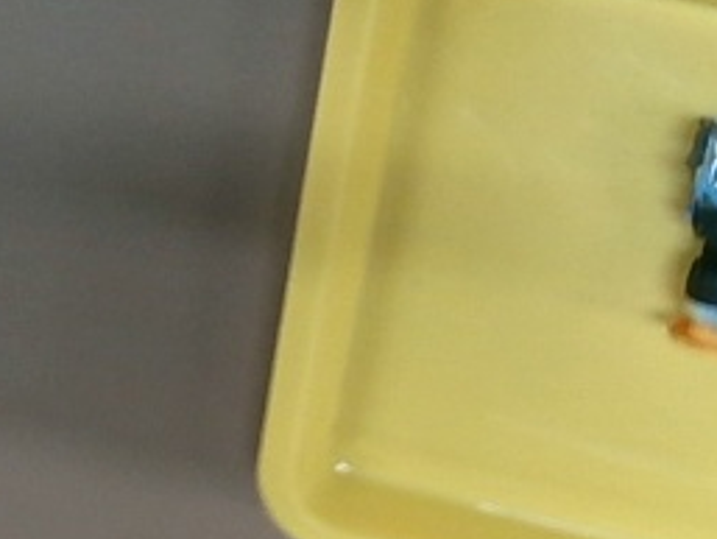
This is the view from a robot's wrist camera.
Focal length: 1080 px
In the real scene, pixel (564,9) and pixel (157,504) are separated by 10.7 inches, point to point.
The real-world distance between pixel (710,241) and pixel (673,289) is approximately 1.5 inches.
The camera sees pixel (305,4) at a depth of 15.4 inches.
